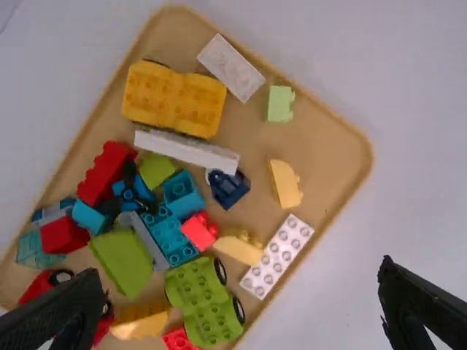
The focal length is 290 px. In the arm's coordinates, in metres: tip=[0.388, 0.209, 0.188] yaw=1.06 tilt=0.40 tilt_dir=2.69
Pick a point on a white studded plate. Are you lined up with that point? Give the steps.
White studded plate: pixel (277, 255)
Where the gripper would land: (245, 198)
Gap right in the image ≈ 0.034 m
Gap up in the image ≈ -0.062 m
Image right, in the arm's axes = (cos(yaw), sin(yaw)) = (cos(1.06), sin(1.06)) = (0.489, 0.872)
Image up, in the arm's axes = (-sin(yaw), cos(yaw)) = (-0.872, 0.489)
Move = gap right × image right + gap up × image up = 0.034 × (0.489, 0.872) + (-0.062) × (-0.872, 0.489) = (0.071, -0.001) m
Target = tip + move = (0.388, 0.209) + (0.071, -0.001) = (0.459, 0.208) m
Distance to move = √(0.071² + (-0.001)²) = 0.071 m
Lined up (within 0.02 m)? 0.071 ≥ 0.02, so no
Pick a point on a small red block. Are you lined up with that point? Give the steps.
Small red block: pixel (199, 230)
Where the gripper would land: (245, 198)
Gap right in the image ≈ -0.045 m
Gap up in the image ≈ -0.028 m
Image right, in the arm's axes = (cos(yaw), sin(yaw)) = (cos(1.06), sin(1.06)) = (0.489, 0.872)
Image up, in the arm's axes = (-sin(yaw), cos(yaw)) = (-0.872, 0.489)
Move = gap right × image right + gap up × image up = -0.045 × (0.489, 0.872) + (-0.028) × (-0.872, 0.489) = (0.002, -0.053) m
Target = tip + move = (0.388, 0.209) + (0.002, -0.053) = (0.390, 0.156) m
Distance to move = √(0.002² + (-0.053)²) = 0.053 m
Lined up (within 0.02 m)? 0.053 ≥ 0.02, so no
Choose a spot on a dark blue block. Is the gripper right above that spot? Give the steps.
Dark blue block: pixel (228, 187)
Where the gripper would land: (245, 198)
Gap right in the image ≈ -0.016 m
Gap up in the image ≈ 0.015 m
Image right, in the arm's axes = (cos(yaw), sin(yaw)) = (cos(1.06), sin(1.06)) = (0.489, 0.872)
Image up, in the arm's axes = (-sin(yaw), cos(yaw)) = (-0.872, 0.489)
Move = gap right × image right + gap up × image up = -0.016 × (0.489, 0.872) + 0.015 × (-0.872, 0.489) = (-0.021, -0.007) m
Target = tip + move = (0.388, 0.209) + (-0.021, -0.007) = (0.367, 0.202) m
Distance to move = √((-0.021)² + (-0.007)²) = 0.022 m
Lined up (within 0.02 m)? 0.022 ≥ 0.02, so no
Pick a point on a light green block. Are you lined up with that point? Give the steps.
Light green block: pixel (280, 103)
Where the gripper would land: (245, 198)
Gap right in the image ≈ 0.034 m
Gap up in the image ≈ 0.093 m
Image right, in the arm's axes = (cos(yaw), sin(yaw)) = (cos(1.06), sin(1.06)) = (0.489, 0.872)
Image up, in the arm's axes = (-sin(yaw), cos(yaw)) = (-0.872, 0.489)
Move = gap right × image right + gap up × image up = 0.034 × (0.489, 0.872) + 0.093 × (-0.872, 0.489) = (-0.064, 0.075) m
Target = tip + move = (0.388, 0.209) + (-0.064, 0.075) = (0.324, 0.284) m
Distance to move = √((-0.064)² + 0.075²) = 0.099 m
Lined up (within 0.02 m)? 0.099 ≥ 0.02, so no
